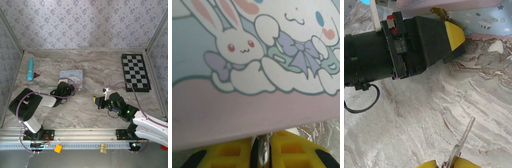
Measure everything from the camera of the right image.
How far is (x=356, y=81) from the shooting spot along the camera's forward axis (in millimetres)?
253

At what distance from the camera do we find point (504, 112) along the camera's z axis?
0.236m

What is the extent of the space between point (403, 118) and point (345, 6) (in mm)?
525

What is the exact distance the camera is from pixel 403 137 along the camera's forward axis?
0.317m

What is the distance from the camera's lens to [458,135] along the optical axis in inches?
10.28

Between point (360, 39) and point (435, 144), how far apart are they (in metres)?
0.147

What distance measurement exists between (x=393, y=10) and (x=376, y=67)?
0.330 feet

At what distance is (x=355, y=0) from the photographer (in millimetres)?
735

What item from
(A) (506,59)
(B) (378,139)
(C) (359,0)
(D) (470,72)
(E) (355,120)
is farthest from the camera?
(C) (359,0)

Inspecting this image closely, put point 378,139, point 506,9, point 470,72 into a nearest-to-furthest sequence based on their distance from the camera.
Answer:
point 506,9
point 470,72
point 378,139

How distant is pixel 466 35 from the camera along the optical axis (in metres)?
0.313

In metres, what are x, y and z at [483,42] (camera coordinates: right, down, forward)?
(0.072, -0.054, 0.298)

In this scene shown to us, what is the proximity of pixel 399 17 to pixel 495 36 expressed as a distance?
12.1 cm

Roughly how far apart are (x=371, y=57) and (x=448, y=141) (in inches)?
4.98

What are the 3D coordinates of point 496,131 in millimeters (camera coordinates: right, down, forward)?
(71, 49, 233)

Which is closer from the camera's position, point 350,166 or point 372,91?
point 350,166

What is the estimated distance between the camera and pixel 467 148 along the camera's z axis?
0.808 feet

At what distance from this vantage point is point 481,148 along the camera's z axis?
9.27 inches

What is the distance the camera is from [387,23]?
0.235 m

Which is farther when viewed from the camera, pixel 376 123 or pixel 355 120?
pixel 355 120

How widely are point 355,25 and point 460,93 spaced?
1.417 feet

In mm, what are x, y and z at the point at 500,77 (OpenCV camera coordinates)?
(83, -7, 257)

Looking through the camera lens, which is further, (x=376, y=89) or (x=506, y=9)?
(x=376, y=89)
